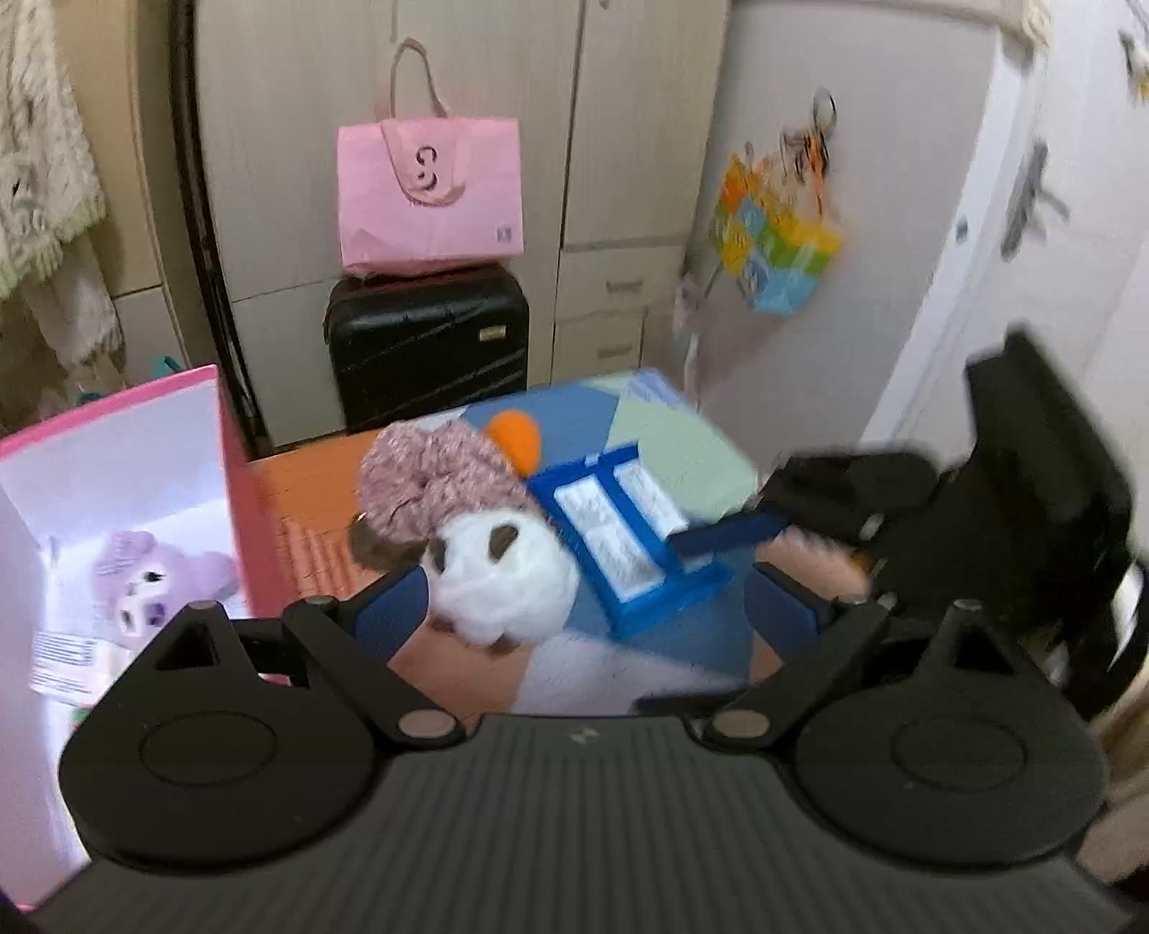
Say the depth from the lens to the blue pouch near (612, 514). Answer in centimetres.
34.0 cm
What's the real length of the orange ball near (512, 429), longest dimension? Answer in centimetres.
4.6 cm
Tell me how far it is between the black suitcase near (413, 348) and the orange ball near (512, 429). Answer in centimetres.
55.0 cm
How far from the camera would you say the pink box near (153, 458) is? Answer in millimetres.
272 mm
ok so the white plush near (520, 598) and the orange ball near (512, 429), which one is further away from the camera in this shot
The orange ball
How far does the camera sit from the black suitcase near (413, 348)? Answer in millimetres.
851 mm
